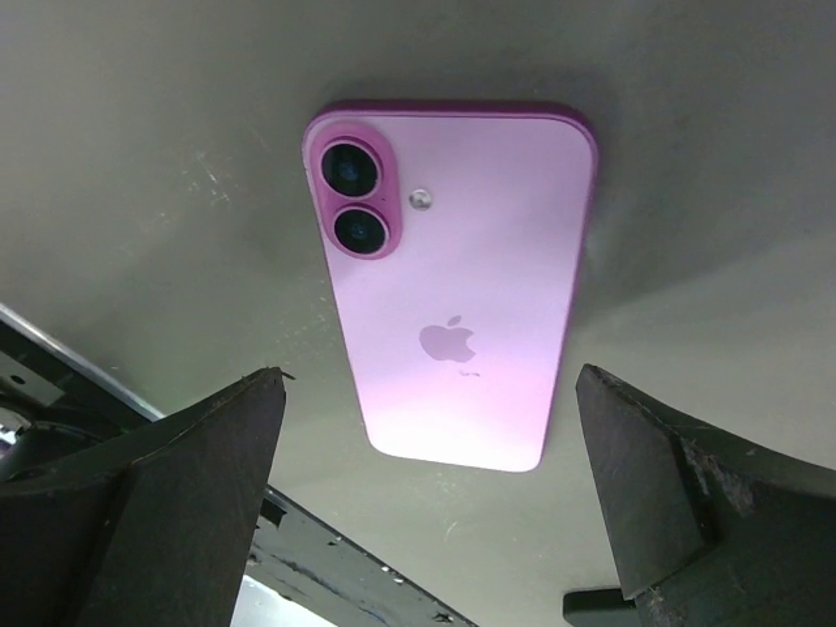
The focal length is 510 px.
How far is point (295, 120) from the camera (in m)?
0.127
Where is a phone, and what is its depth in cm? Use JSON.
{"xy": [451, 205], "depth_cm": 12.9}
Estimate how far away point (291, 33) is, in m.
0.113
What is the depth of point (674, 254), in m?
0.133
